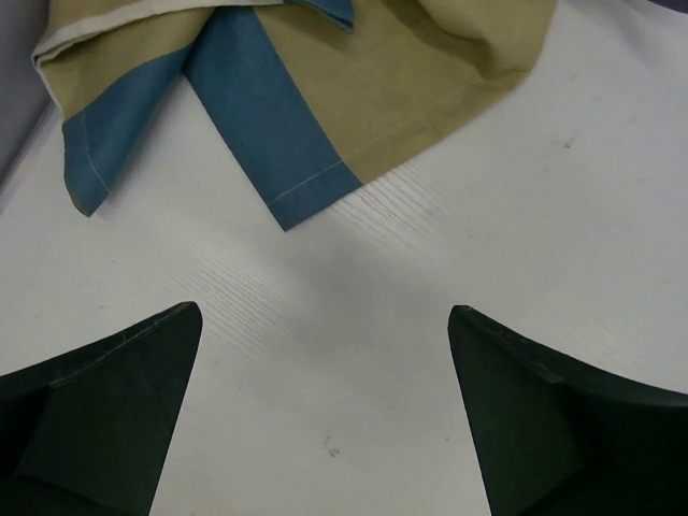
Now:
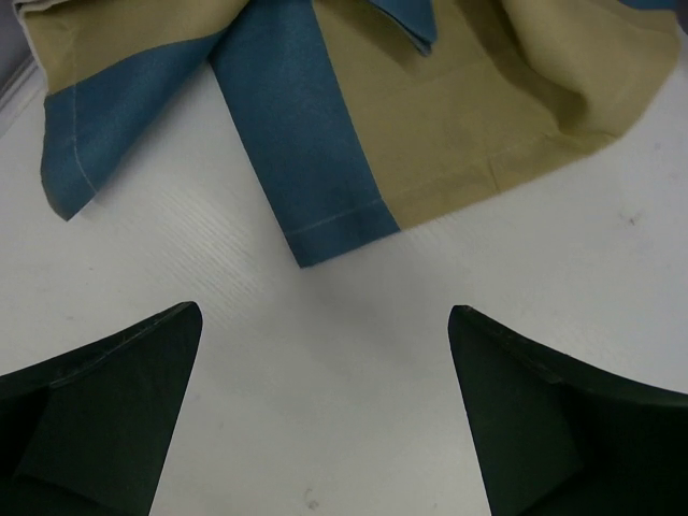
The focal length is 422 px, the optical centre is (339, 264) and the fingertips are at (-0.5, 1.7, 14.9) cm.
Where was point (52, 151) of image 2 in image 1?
[71, 162]
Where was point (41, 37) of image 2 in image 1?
[54, 80]
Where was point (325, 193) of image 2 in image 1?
[294, 163]
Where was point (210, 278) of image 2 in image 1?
[211, 254]
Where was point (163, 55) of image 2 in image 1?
[146, 69]
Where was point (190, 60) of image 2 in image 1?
[167, 71]
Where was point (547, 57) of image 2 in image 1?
[451, 17]
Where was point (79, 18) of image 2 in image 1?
[80, 59]
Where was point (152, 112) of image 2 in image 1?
[143, 117]
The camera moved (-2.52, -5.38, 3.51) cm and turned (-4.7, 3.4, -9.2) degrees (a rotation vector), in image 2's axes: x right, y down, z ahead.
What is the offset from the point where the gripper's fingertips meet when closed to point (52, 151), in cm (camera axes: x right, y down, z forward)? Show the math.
In image 1: (71, 162)
Lens distortion: small
With the camera's turn undone = (71, 162) rotated by (4.7, -3.4, 9.2) degrees = (50, 73)
Shift in y = 73 - 151 = -78 px
Pixels from centre = 73 - 264 = -191 px
Depth = (focal length * move down - pixels from centre * move ahead) / shift = (422 * (-5.38) - (-191) * 3.51) / (-78) = (-2270.36 - (-670.41)) / (-78) = -1599.95 / (-78) = 20.5 cm
Right of the camera ≈ -14.2 cm
Down from the camera ≈ -5.6 cm
From the fingertips = (right, down, depth) - fingertips = (-14.2, -5.6, 20.5) - (-0.5, 1.7, 14.9) = (-13.7, -7.3, 5.6) cm
Between the fingers? no
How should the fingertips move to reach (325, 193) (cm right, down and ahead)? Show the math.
In image 1: (294, 163)
Lens distortion: small
With the camera's turn undone = (294, 163) rotated by (4.7, -3.4, 9.2) degrees = (287, 117)
Shift in y = 117 - 193 = -76 px
Pixels from centre = 117 - 264 = -147 px
Depth = (focal length * move down - pixels from centre * move ahead) / shift = (422 * (-5.38) - (-147) * 3.51) / (-76) = (-2270.36 - (-515.97)) / (-76) = -1754.39 / (-76) = 23.1 cm
Right of the camera = (x - centre x) * depth / focal length = (325 - 339) * 23.1 / 422 = -0.8 cm
Down from the camera = (y - centre y) * depth / focal length = (193 - 264) * 23.1 / 422 = -3.9 cm
From the fingertips = (right, down, depth) - fingertips = (-0.8, -3.9, 23.1) - (-0.5, 1.7, 14.9) = (-0.3, -5.6, 8.2) cm
Between the fingers? no
